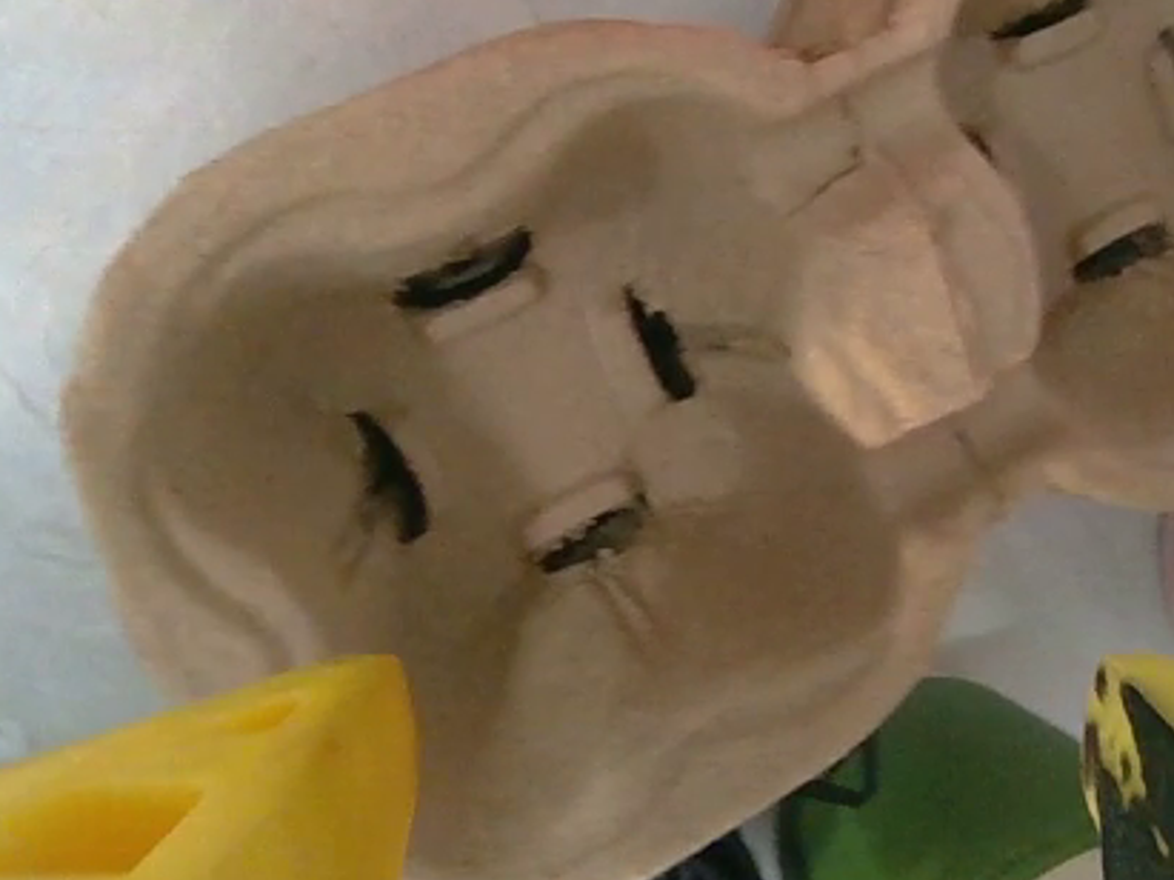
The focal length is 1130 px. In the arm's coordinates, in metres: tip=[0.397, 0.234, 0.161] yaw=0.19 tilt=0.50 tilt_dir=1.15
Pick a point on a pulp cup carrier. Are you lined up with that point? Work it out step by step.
Pulp cup carrier: at (775, 430)
Spot straight below the gripper: (578, 484)
Error right in the picture ~ 0.028 m
Error up in the picture ~ 0.010 m
Picture right, in the arm's axes = (cos(yaw), sin(yaw)) = (cos(0.19), sin(0.19)) = (0.982, 0.189)
Picture up, in the arm's axes = (-sin(yaw), cos(yaw)) = (-0.189, 0.982)
Move = error right * picture right + error up * picture up = 0.028 * (0.982, 0.189) + 0.010 * (-0.189, 0.982) = (0.026, 0.015) m
Goal = tip + move = (0.397, 0.234) + (0.026, 0.015) = (0.423, 0.249) m
Length of the move = sqrt(0.026**2 + 0.015**2) = 0.030 m
Lined up (within 0.02 m)? 0.030 >= 0.02, so no
